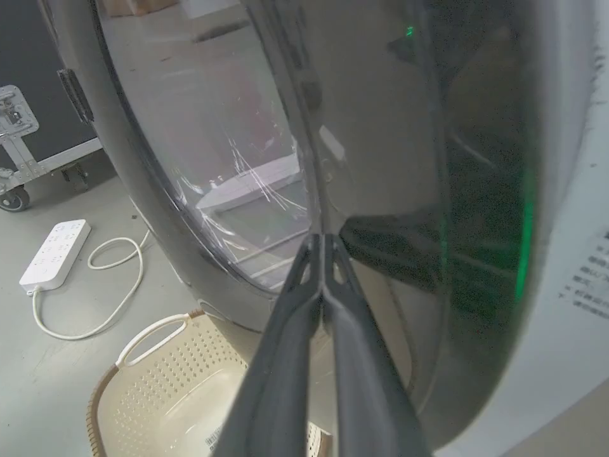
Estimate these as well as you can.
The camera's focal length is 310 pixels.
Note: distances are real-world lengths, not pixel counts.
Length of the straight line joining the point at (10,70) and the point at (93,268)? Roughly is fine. 0.56 meters
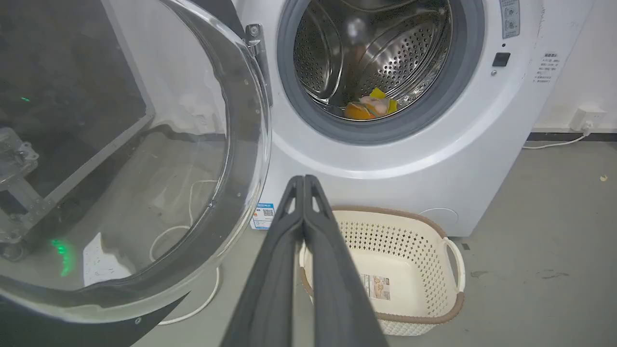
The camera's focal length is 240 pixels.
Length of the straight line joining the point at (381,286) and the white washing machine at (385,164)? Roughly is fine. 0.30 meters
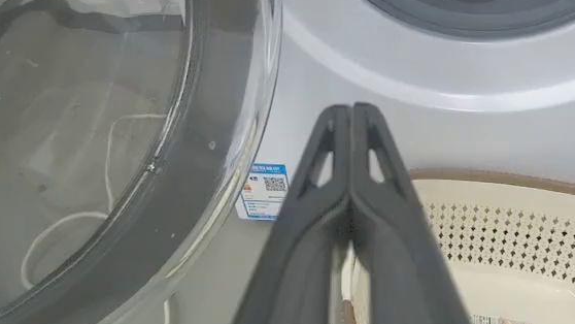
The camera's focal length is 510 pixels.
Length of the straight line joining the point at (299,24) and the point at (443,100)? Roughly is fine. 0.18 meters
